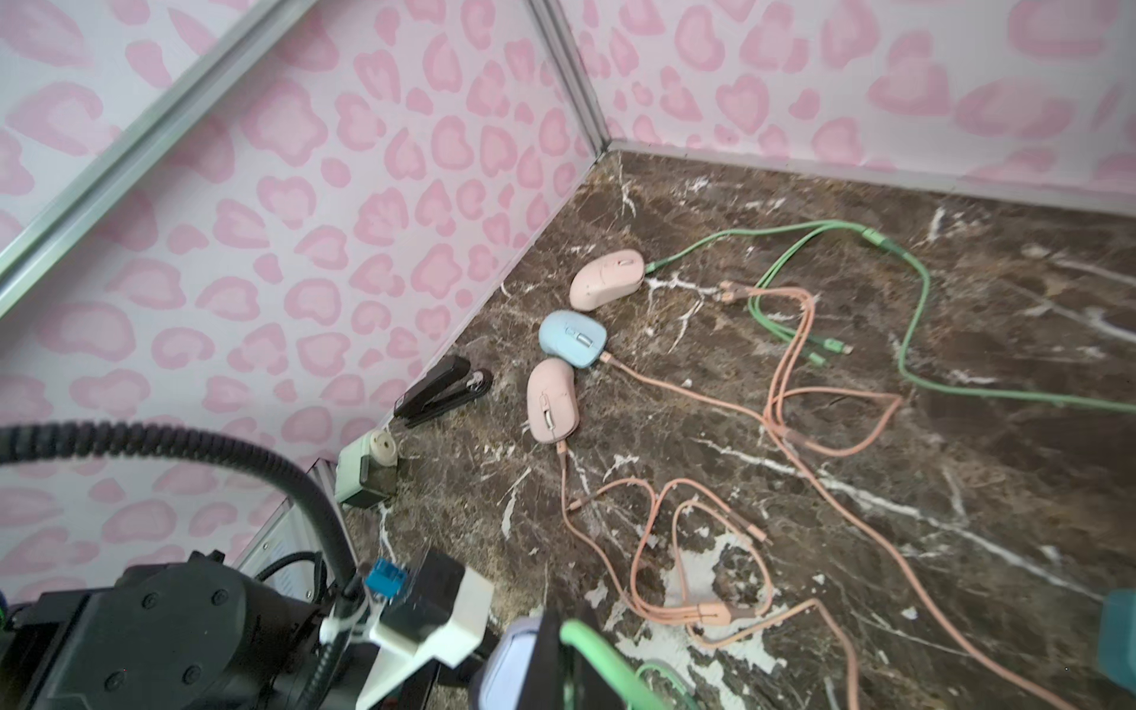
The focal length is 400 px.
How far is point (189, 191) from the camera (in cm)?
45.4
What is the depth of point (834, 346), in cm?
37.0
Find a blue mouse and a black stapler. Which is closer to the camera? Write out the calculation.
Blue mouse: pixel (574, 338), depth ~ 49.1 cm
Black stapler: pixel (423, 403), depth ~ 56.9 cm
Compare the depths: 49.1 < 56.9
Closer to the camera: blue mouse
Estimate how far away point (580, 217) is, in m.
0.65
